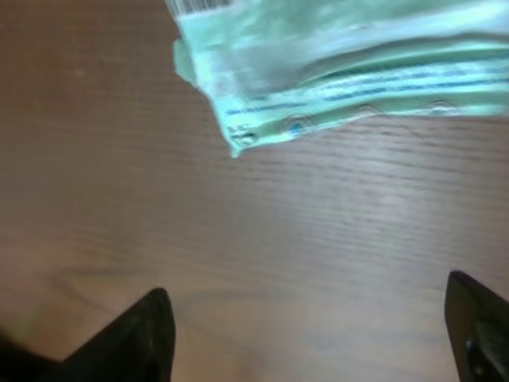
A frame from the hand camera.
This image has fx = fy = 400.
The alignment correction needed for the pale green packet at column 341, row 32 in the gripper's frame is 0.01 metres to the right and 0.06 metres up.
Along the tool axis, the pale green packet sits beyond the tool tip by 0.06 metres.
